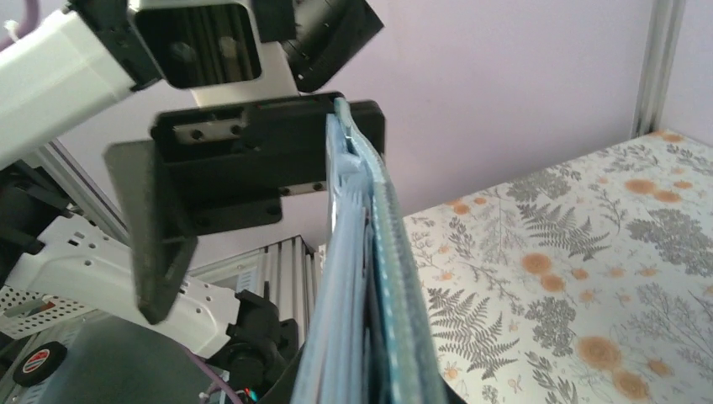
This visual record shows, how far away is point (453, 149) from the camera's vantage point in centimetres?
68.3

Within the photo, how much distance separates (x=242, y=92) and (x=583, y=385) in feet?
1.466

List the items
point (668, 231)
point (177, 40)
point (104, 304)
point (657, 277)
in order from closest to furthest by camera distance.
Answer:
1. point (177, 40)
2. point (104, 304)
3. point (657, 277)
4. point (668, 231)

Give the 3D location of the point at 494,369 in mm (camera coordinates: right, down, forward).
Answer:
(164, 196, 431)

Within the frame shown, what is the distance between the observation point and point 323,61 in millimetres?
239

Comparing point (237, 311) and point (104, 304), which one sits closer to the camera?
point (104, 304)

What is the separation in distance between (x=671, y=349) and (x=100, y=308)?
1.950 feet

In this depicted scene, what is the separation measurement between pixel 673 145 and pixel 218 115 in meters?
0.789

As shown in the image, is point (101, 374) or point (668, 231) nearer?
point (668, 231)

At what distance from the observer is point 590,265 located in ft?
1.640

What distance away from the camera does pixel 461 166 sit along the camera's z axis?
0.705 m

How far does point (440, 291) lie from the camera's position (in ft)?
1.779

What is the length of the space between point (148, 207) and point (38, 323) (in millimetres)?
848

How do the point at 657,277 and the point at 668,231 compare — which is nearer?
the point at 657,277

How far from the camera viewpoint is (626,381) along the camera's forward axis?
0.380 meters

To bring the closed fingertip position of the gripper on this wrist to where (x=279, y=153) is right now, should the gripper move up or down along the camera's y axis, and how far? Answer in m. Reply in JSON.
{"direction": "up", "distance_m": 0.061}

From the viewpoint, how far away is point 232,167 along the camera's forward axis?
188mm

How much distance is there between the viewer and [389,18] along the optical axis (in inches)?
21.29

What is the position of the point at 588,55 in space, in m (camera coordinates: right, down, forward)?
(0.400, -0.261, 0.621)

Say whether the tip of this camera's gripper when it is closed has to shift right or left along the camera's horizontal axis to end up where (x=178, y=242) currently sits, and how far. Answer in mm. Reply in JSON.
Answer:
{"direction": "left", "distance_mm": 86}

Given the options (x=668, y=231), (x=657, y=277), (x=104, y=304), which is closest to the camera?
(x=104, y=304)

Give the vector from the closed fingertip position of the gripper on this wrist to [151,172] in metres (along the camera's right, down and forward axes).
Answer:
(-0.088, -0.047, 0.055)

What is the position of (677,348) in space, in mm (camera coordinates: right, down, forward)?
(350, 156, 392)

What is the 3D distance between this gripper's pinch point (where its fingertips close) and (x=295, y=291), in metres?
0.557

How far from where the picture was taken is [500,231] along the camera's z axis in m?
0.600

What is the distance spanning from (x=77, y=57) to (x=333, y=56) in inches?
6.05

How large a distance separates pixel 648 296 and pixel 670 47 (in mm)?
456
